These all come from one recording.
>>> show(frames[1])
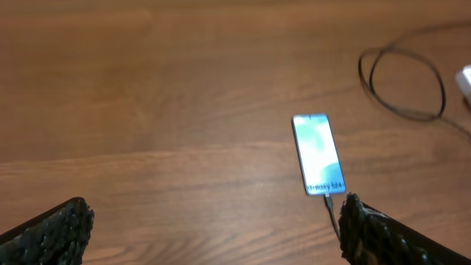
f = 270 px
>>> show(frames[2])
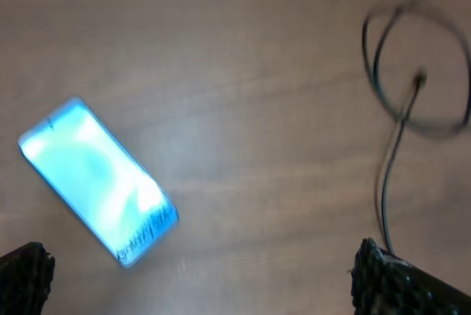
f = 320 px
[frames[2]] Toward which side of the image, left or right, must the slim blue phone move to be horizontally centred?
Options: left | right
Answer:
right
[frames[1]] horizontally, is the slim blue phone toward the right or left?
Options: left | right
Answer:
right
